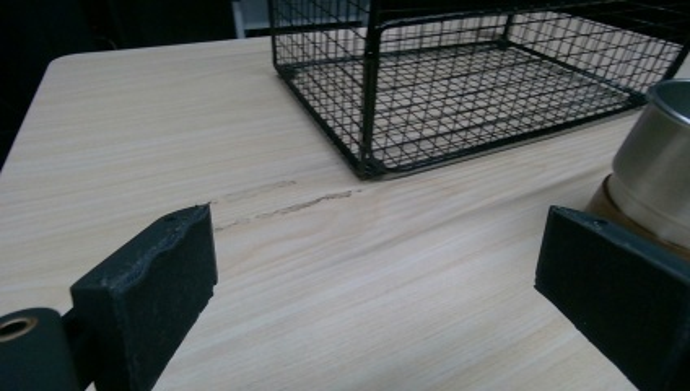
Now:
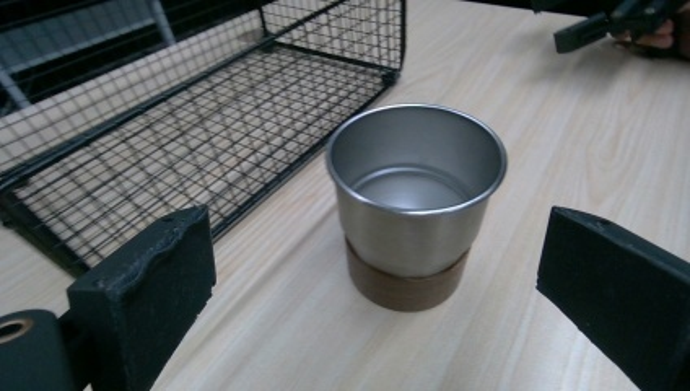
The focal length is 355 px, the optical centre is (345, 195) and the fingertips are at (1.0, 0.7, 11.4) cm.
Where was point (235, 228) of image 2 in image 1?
[459, 164]
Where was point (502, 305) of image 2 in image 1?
out of view
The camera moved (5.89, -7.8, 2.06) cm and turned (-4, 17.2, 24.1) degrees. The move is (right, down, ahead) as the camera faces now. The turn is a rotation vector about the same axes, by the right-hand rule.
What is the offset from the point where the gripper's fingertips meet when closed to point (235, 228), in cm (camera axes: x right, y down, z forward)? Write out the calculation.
Match in image 1: (459, 164)
Lens distortion: small
Corrected for the turn = (459, 164) rotated by (4, -17.2, -24.1) degrees = (326, 120)
Shift in y = 120 − 228 = -108 px
Pixels from centre = 120 − 195 = -75 px
Depth = (focal length × move down − pixels from centre × move ahead) / shift = (355 × (-7.8) − (-75) × 2.06) / (-108) = (-2769 − (-154.5)) / (-108) = -2614.5 / (-108) = 24.2 cm
Right of the camera = (x − centre x) × depth / focal length = (235 − 345) × 24.2 / 355 = -7.5 cm
Down from the camera = (y − centre y) × depth / focal length = (228 − 195) × 24.2 / 355 = 2.2 cm
Offset = (right, down, depth) − fingertips = (-7.5, 2.2, 24.2) − (1.0, 0.7, 11.4) = (-8.5, 1.5, 12.8) cm
Between the fingers? no
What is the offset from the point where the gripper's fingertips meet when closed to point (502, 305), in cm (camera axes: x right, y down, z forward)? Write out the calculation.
Match in image 1: out of view, so can't triangulate
Depth ≈ 19.1 cm
Right of the camera = (x − centre x) × depth / focal length = (502 − 345) × 19.1 / 355 = 8.4 cm
Down from the camera = (y − centre y) × depth / focal length = (305 − 195) × 19.1 / 355 = 5.9 cm
Offset = (right, down, depth) − fingertips = (8.4, 5.9, 19.1) − (1.0, 0.7, 11.4) = (7.4, 5.2, 7.7) cm
Between the fingers? no
